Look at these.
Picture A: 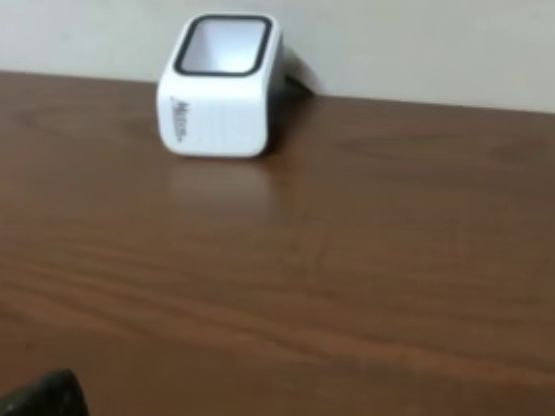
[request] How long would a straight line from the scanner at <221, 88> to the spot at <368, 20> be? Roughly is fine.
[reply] roughly 17cm
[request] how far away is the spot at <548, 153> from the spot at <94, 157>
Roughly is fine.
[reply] roughly 37cm
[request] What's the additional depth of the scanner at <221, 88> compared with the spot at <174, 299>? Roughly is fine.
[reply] roughly 11cm
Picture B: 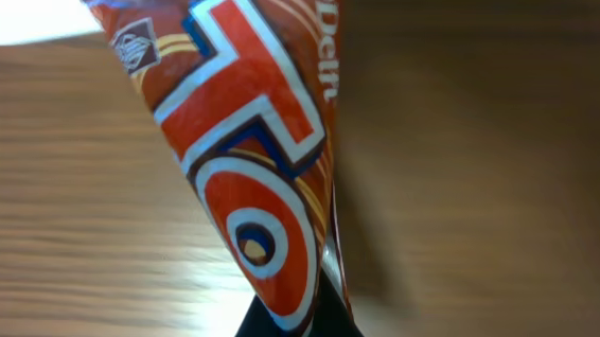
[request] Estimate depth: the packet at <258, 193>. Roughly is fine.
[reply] roughly 6cm
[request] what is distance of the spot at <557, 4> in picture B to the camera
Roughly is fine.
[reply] roughly 14cm
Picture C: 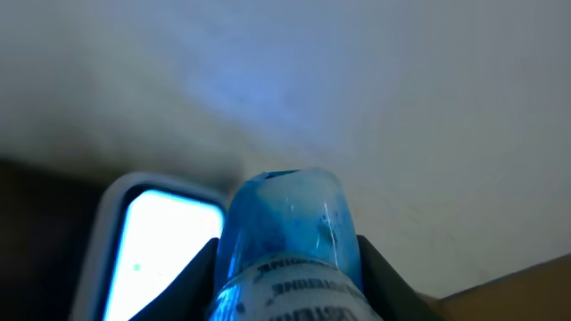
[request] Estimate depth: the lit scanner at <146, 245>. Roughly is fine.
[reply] roughly 15cm
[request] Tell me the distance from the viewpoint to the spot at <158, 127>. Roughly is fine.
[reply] roughly 18cm
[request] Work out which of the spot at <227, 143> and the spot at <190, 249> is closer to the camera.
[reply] the spot at <190, 249>
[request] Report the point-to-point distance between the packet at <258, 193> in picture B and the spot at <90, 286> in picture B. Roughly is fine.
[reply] roughly 14cm
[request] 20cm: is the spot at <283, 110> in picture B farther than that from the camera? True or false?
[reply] false
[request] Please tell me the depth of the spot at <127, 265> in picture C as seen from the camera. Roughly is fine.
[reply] roughly 14cm
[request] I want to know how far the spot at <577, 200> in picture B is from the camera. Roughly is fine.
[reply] roughly 15cm
